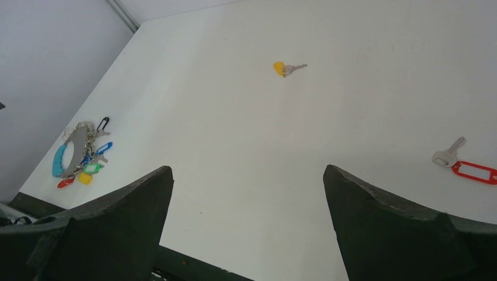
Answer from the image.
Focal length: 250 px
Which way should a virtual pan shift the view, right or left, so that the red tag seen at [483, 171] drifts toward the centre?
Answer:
right
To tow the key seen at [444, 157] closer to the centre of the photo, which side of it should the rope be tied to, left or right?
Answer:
left
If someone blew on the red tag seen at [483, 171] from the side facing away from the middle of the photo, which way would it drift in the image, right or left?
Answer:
left
